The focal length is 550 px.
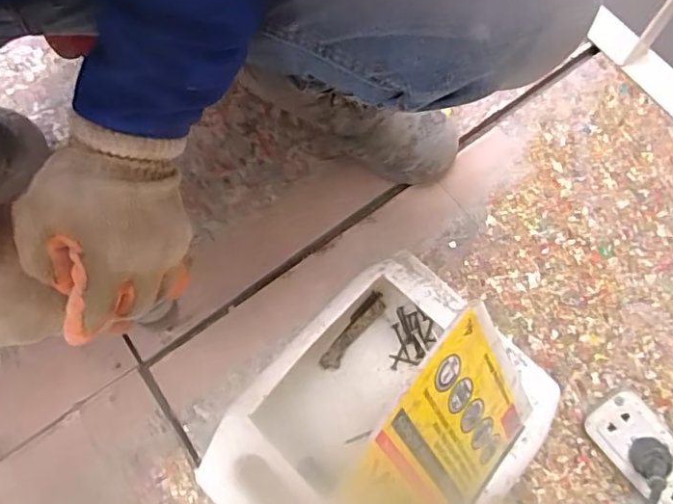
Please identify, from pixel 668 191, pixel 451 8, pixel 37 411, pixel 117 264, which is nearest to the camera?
pixel 451 8

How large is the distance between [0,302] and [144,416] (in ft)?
0.750

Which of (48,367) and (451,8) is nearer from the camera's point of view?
(451,8)

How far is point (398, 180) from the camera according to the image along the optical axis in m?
0.601

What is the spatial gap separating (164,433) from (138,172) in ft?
0.983

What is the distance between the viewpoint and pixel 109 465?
523 millimetres

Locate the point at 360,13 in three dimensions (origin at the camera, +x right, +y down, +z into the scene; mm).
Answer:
(12, -125, 282)

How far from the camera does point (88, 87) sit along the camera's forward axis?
31.6 cm

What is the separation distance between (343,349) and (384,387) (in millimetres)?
54

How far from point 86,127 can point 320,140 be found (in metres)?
0.347

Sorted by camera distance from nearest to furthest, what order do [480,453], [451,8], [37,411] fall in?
[451,8] < [480,453] < [37,411]

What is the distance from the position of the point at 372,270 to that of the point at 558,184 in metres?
0.264

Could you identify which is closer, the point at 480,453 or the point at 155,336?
the point at 480,453

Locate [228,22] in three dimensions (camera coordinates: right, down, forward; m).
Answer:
(-0.056, -0.119, 0.282)

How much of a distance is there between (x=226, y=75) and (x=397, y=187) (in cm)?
32.2

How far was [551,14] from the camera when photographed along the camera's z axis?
0.813 feet

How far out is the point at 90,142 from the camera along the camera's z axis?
1.048 ft

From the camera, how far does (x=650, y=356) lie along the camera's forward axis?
1.798ft

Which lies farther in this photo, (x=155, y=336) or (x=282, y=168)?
(x=282, y=168)

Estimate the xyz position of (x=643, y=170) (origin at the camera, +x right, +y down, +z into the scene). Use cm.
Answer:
(34.8, -9.3, 60.9)

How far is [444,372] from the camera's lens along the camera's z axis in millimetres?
348

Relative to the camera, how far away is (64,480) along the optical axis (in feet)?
1.701

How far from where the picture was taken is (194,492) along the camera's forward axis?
0.516m
